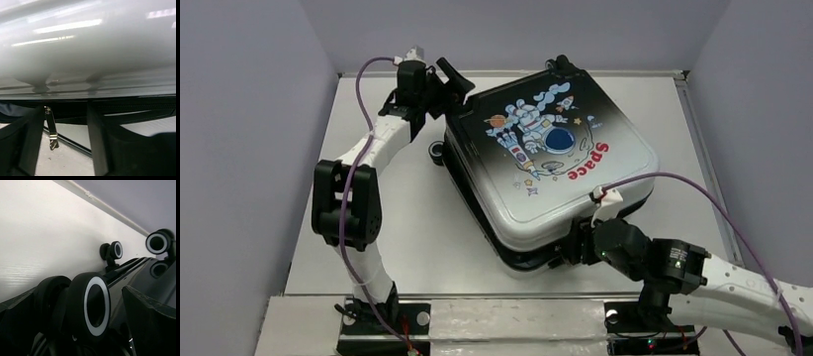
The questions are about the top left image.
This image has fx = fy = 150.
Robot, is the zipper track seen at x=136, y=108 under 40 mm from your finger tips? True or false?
false
